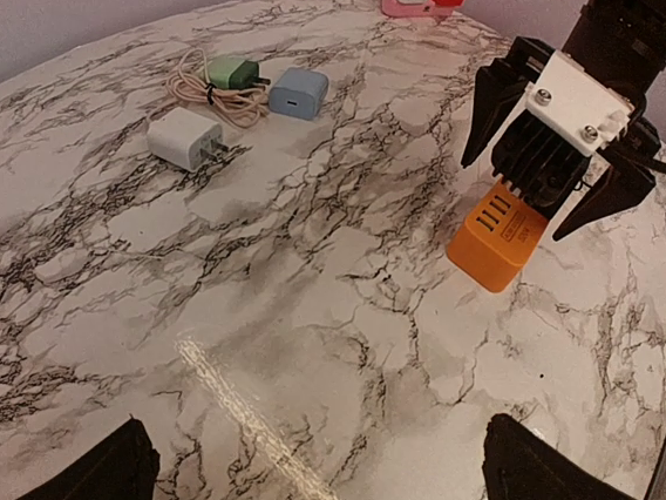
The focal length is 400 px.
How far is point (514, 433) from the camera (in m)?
0.078
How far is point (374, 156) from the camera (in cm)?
31.2
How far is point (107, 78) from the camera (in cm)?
35.9
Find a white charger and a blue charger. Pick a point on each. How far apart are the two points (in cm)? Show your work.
White charger: pixel (184, 137), depth ~ 26.5 cm
Blue charger: pixel (298, 93), depth ~ 31.7 cm
Gap across the image ~ 9.3 cm
Depth gap = 31.7 - 26.5 = 5.2 cm
Total distance = sqrt(gap across the image**2 + depth gap**2) = sqrt(9.3**2 + 5.2**2) = 10.7 cm
